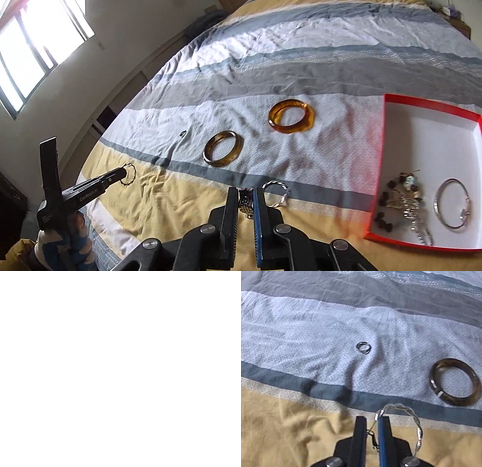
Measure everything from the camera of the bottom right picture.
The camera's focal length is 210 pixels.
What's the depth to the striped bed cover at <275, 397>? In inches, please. It's roughly 9.3 inches from the lens.
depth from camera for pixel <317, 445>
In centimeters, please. Depth: 20.2 centimeters.
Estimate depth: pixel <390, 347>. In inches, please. Looks like 11.7 inches.
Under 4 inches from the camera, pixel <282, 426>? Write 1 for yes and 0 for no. 0
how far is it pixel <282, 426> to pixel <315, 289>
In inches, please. It comes to 12.0 inches.
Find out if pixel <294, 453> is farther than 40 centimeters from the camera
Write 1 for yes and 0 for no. 0
